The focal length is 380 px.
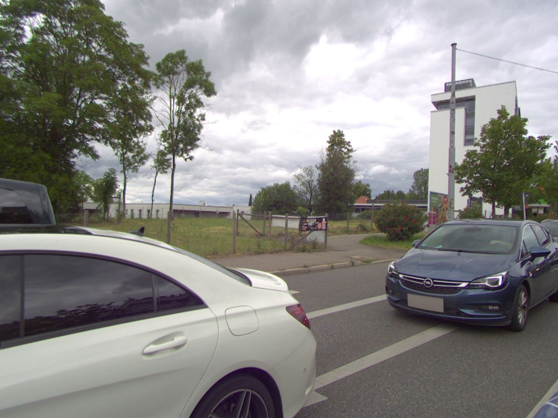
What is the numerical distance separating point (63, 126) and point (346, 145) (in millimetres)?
48985

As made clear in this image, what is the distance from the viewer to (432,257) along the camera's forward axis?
227 inches

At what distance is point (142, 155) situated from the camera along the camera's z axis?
123 feet

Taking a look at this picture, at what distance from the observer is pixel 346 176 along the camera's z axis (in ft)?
197

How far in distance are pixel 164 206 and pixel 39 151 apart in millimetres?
37545

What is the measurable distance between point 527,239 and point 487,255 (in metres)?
1.01

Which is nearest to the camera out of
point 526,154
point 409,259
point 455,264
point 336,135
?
point 455,264

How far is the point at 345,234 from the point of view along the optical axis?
23.4 meters

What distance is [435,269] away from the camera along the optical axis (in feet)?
17.8

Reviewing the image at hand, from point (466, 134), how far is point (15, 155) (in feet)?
241

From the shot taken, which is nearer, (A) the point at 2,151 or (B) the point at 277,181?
(A) the point at 2,151

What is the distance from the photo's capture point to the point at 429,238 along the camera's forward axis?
675 centimetres

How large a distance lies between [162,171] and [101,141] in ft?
43.2

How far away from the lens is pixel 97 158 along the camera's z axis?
919 inches

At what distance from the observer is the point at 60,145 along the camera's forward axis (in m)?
24.3

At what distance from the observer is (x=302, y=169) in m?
60.3

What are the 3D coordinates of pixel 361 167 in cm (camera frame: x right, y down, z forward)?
(1237, -598, 5924)

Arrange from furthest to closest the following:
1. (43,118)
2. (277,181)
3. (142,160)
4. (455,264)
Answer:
(277,181), (142,160), (43,118), (455,264)

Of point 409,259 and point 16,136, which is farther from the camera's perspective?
point 16,136

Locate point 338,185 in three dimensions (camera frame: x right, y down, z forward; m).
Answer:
(9.22, -3.54, 60.87)

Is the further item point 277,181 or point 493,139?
point 277,181

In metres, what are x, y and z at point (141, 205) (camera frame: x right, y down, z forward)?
(-23.50, -0.64, 64.11)

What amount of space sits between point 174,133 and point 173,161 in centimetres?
240
